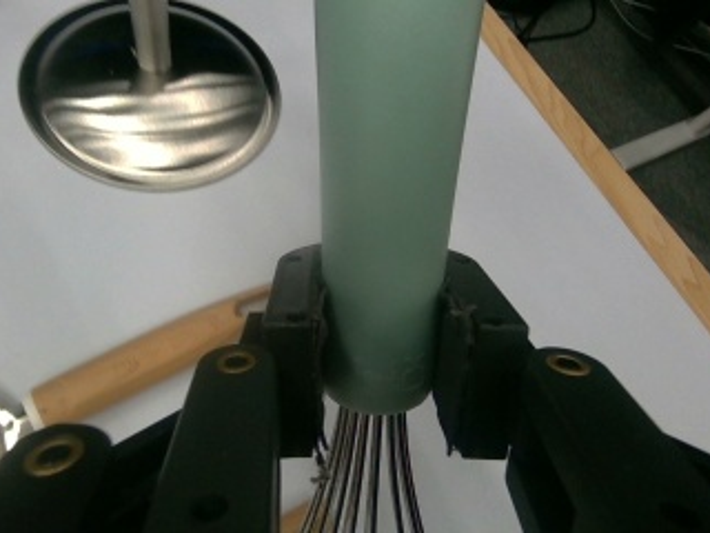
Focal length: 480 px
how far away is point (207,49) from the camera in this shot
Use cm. It's roughly 29.4 cm from the lens.
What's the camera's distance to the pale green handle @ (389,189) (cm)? Around 7.5 cm.
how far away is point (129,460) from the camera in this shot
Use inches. It's roughly 2.4 in from the lens.
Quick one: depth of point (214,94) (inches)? About 11.2 in.
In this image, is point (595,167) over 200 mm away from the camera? Yes
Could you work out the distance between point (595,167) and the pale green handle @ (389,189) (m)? I get 0.369 m.
